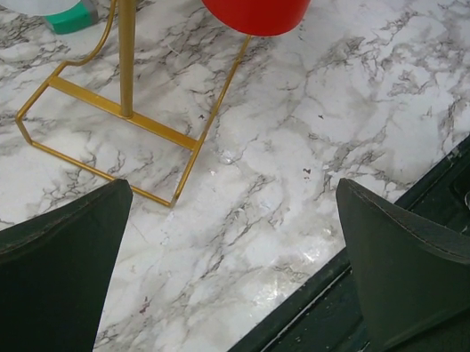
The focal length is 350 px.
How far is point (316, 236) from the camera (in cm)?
38.3
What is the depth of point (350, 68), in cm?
49.5
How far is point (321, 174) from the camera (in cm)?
41.5
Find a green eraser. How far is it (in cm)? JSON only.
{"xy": [81, 16], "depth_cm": 38.3}
